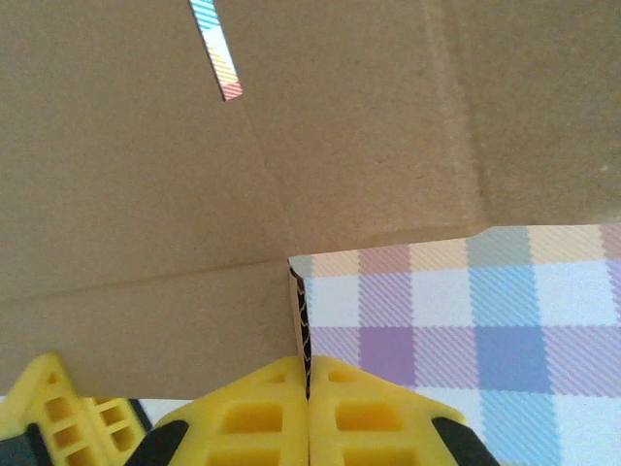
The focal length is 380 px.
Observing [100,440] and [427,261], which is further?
[427,261]

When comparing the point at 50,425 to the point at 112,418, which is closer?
the point at 50,425

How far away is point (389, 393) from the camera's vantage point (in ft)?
0.234

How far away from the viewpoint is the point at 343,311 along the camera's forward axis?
65.4 cm

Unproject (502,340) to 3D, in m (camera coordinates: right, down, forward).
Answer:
(0.281, 0.151, 0.538)

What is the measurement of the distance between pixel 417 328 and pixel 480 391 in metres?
0.120

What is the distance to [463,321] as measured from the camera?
569 mm

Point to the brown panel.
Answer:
[194,165]

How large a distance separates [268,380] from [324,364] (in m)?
0.014

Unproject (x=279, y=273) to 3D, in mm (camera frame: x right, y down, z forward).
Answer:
(-8, 12, 116)

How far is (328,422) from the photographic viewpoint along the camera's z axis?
0.062m

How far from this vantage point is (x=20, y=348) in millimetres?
181

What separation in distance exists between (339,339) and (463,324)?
199 mm

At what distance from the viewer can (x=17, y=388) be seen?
0.162 meters

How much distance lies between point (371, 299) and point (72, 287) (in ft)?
1.756

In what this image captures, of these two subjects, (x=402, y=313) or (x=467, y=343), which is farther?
(x=402, y=313)

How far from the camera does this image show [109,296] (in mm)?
149

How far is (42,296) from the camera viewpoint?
0.533 ft
